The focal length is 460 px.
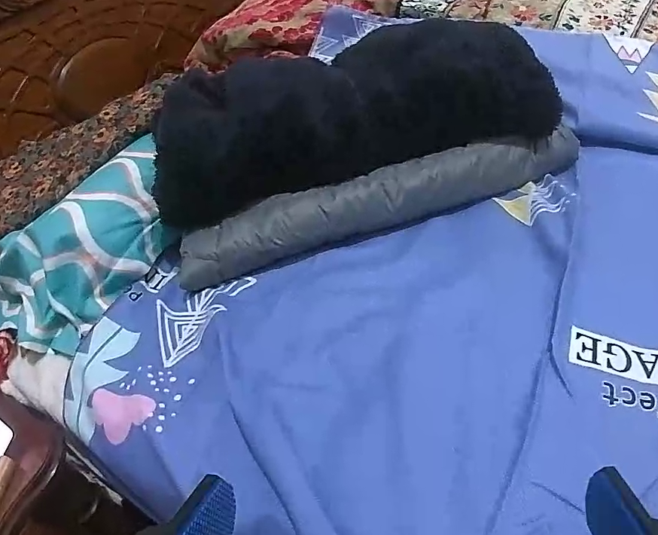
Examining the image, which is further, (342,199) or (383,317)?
(342,199)

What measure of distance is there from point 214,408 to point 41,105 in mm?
707

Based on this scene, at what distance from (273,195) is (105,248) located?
7.80 inches

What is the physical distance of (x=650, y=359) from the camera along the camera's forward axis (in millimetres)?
284

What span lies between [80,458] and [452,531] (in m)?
0.39

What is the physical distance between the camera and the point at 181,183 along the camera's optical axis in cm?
46.5

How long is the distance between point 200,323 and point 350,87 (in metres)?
0.29

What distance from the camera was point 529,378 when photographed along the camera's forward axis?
300 millimetres

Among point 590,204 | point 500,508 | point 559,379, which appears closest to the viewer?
point 500,508

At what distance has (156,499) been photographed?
32.6 cm

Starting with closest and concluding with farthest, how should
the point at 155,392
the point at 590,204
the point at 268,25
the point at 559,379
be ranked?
the point at 559,379
the point at 155,392
the point at 590,204
the point at 268,25

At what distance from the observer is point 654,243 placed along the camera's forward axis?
15.12 inches

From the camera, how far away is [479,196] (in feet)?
1.63

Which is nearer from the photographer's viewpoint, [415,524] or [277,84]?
[415,524]

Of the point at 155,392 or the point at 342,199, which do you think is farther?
the point at 342,199

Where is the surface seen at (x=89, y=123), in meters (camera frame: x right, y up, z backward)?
(-0.372, 0.233, -0.627)

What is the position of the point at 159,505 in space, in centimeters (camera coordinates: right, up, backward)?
(-14.7, -18.5, -32.6)

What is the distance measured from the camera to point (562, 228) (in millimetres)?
431

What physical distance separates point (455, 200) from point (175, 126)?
31.7 centimetres

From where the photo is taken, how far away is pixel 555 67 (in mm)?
600

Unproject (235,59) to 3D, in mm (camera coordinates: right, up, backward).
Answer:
(-193, 411, -834)

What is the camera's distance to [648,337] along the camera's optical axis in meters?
0.30

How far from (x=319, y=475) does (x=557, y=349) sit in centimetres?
19.9
